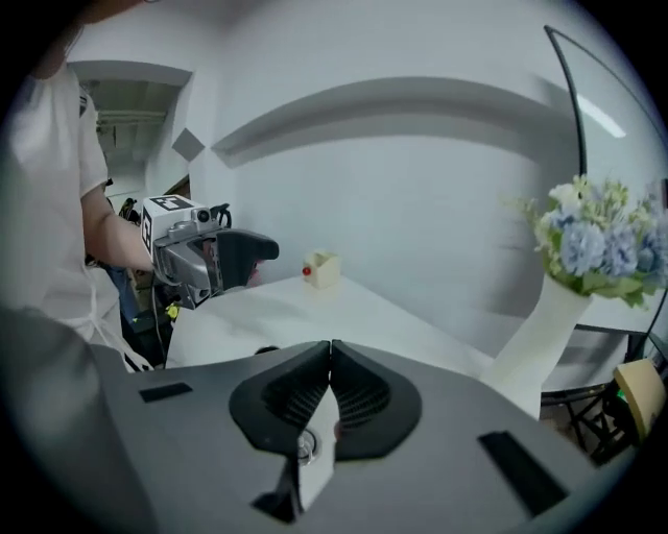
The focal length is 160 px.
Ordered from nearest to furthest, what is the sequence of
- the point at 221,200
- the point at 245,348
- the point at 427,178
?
the point at 245,348, the point at 427,178, the point at 221,200

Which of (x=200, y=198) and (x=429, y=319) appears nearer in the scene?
(x=429, y=319)

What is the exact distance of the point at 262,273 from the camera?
1127 mm

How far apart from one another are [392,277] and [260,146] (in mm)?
1077

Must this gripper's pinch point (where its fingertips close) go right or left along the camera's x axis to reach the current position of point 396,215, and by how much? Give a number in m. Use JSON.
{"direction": "right", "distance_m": 0.263}

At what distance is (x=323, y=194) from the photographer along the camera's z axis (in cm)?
72.8

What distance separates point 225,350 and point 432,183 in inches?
32.93

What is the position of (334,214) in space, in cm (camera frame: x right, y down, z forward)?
(-0.1, -23.9, 73.7)

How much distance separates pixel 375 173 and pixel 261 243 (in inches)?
23.60

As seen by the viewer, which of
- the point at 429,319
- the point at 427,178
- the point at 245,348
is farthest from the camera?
the point at 429,319

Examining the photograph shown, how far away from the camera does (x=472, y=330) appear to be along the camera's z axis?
0.603 meters

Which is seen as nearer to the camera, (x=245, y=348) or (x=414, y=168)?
(x=245, y=348)

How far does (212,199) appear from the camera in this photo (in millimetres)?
929

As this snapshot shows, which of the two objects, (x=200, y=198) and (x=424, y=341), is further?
(x=200, y=198)

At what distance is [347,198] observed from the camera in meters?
0.686

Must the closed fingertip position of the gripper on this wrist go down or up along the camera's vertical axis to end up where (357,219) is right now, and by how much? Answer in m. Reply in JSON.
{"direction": "up", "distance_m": 0.255}

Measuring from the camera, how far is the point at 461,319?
617 millimetres

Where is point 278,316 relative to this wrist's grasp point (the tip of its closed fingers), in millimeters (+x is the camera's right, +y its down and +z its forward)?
(-148, 92, 301)

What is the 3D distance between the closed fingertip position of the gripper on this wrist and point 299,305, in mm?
375

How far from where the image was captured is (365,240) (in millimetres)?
712

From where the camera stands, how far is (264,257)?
0.197 metres

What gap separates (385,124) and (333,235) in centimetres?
55.0

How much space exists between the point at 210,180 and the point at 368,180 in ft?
3.575

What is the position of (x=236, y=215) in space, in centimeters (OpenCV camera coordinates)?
(-75.7, -37.5, 107.5)

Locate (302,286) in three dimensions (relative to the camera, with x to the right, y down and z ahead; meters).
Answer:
(-0.118, 0.082, 0.565)

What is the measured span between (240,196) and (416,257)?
1188mm

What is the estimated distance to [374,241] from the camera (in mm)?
696
